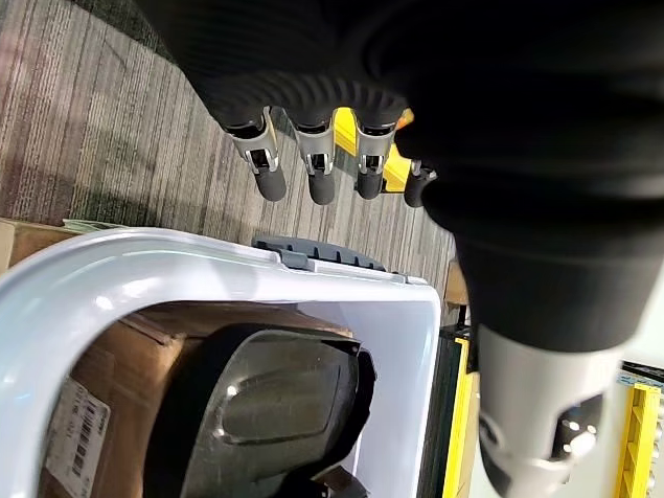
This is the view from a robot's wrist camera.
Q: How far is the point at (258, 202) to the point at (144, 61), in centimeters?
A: Roughly 28.3 cm in a straight line.
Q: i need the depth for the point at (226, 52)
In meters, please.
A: It's 0.075 m away.
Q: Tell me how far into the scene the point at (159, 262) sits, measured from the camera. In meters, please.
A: Depth: 0.120 m.
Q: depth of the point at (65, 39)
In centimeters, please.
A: It's 42.3 cm away.
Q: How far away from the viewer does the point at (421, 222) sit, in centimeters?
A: About 135.3 cm from the camera.
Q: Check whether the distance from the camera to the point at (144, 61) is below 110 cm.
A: Yes
